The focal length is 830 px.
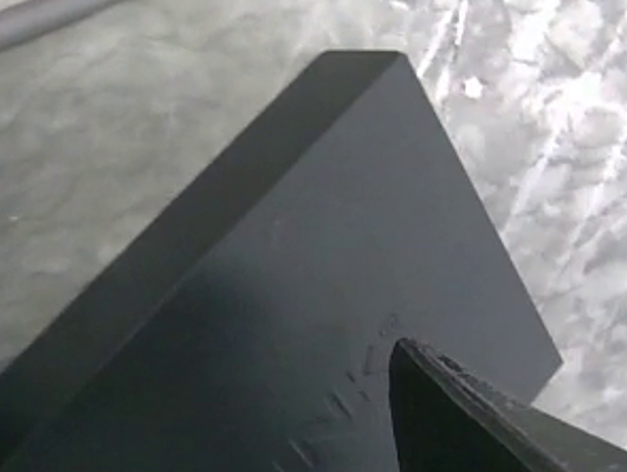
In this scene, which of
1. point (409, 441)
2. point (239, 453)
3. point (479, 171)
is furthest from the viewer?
point (479, 171)

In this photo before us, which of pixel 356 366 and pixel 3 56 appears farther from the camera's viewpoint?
pixel 356 366

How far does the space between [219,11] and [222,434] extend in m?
0.085

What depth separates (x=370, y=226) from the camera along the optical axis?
169mm

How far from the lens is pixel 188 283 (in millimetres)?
145

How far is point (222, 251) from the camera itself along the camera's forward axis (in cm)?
14.8

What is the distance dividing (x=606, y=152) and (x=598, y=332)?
0.188ft

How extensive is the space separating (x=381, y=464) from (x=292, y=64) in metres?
0.089

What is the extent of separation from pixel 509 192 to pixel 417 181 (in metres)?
0.069

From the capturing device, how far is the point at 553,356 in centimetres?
21.8

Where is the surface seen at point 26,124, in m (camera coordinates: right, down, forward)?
(-0.053, -0.021, 0.149)

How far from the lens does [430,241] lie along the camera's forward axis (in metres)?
0.181

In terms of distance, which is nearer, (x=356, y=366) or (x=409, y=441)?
(x=409, y=441)

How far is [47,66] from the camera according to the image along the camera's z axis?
5.88 inches

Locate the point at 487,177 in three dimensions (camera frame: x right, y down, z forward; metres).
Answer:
(0.045, -0.015, 0.229)

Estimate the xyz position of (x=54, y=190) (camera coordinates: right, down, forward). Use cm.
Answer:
(-4.9, -0.9, 15.4)

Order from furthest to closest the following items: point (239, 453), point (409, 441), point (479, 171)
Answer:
point (479, 171) > point (239, 453) > point (409, 441)

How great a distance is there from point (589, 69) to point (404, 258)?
0.105 metres

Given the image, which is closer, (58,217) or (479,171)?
(58,217)

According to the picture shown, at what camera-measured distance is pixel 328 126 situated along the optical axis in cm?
15.9

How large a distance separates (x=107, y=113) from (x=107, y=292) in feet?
0.114

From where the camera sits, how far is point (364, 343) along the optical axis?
0.175 metres

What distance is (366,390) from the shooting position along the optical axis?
0.584ft
